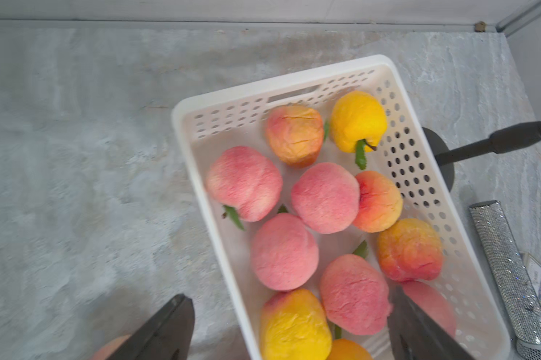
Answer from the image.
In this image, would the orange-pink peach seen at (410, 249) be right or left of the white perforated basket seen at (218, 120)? Right.
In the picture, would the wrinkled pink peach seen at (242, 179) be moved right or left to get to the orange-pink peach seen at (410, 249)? Right.
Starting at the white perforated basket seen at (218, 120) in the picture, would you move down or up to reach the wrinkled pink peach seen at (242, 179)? Down.
